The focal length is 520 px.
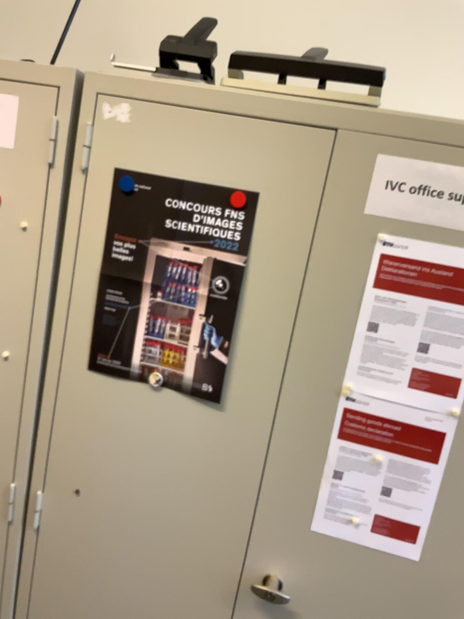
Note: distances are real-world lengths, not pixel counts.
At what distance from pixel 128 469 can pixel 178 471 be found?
0.11 metres

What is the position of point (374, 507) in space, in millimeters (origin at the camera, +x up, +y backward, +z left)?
(-394, -1003, -276)

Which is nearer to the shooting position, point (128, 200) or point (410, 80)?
point (128, 200)

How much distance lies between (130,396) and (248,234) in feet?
1.38

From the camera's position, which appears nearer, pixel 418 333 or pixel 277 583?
pixel 418 333

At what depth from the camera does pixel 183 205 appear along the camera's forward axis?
39.7 inches

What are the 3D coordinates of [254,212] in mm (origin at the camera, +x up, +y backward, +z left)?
(169, -981, -42)

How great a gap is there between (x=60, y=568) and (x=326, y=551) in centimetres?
61

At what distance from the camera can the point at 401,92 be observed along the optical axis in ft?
4.53

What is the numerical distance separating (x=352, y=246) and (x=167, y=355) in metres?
0.42

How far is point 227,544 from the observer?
1.08m

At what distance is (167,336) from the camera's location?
41.3 inches

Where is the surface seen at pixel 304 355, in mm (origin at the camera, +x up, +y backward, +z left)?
(-101, -996, -140)

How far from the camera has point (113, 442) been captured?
1113 millimetres

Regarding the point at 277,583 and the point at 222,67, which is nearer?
the point at 277,583

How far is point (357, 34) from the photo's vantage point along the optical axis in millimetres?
1387

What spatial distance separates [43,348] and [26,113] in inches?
19.1

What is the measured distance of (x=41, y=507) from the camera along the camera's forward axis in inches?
46.3

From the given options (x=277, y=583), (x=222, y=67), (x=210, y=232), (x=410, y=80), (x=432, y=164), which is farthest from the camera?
(x=410, y=80)

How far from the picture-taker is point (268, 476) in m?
1.04

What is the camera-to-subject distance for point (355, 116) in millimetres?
926

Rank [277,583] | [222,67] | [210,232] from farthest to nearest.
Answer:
[222,67]
[277,583]
[210,232]

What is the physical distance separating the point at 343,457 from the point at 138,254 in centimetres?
56
